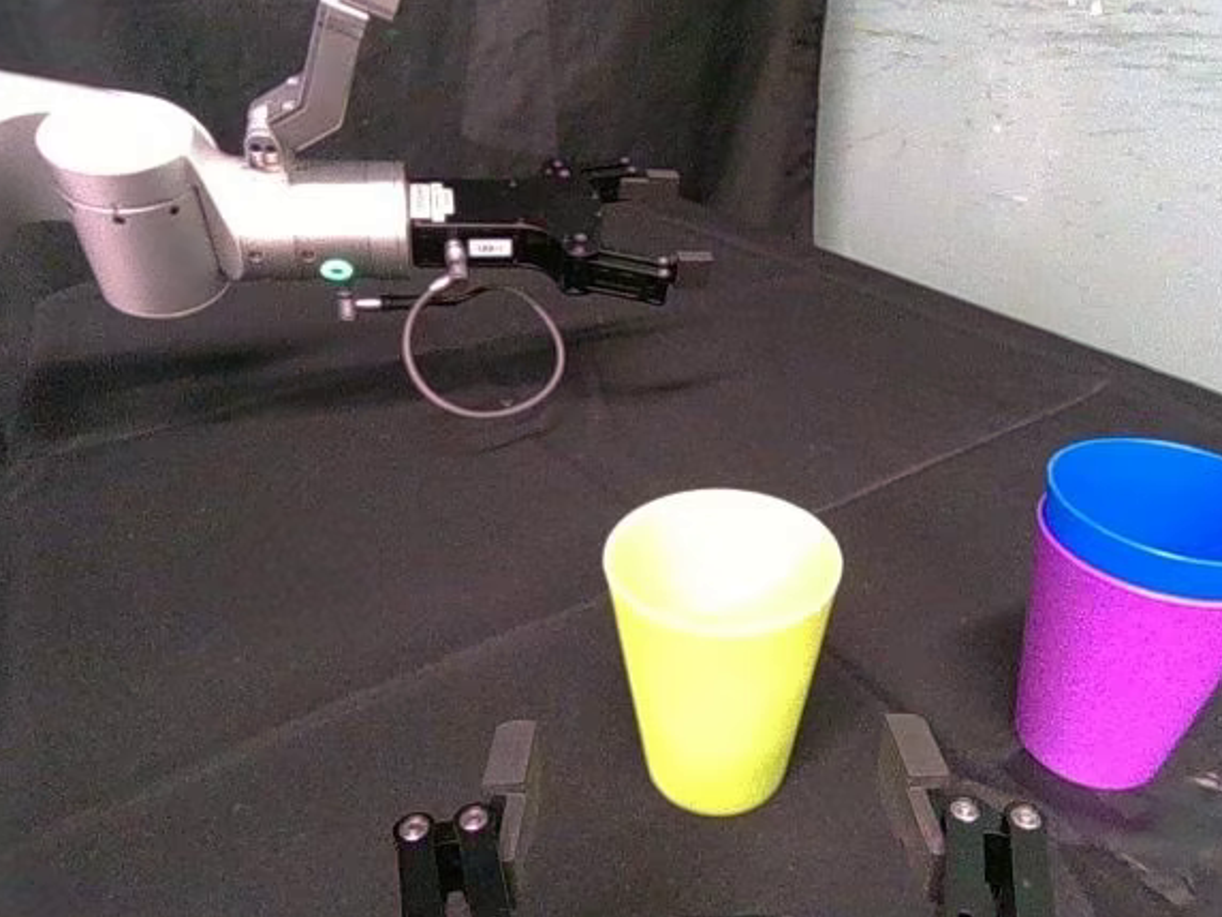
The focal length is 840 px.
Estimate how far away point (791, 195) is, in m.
1.000
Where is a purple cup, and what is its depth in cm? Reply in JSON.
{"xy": [1122, 661], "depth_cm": 22.3}
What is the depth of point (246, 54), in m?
0.694
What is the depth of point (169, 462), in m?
0.435
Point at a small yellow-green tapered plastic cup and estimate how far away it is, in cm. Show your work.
Position in the image: (723, 576)
Edge pixels: (658, 788), (742, 492)
Apparent size = √((742 - 658)² + (788 - 492)²) = 308 px
Actual size ≈ 9.3 cm
Distance from the camera = focal length × actual size / apparent size = 840 × 9.3 / 308 = 25.4 cm
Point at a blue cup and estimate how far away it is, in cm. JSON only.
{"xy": [1173, 518], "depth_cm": 25.5}
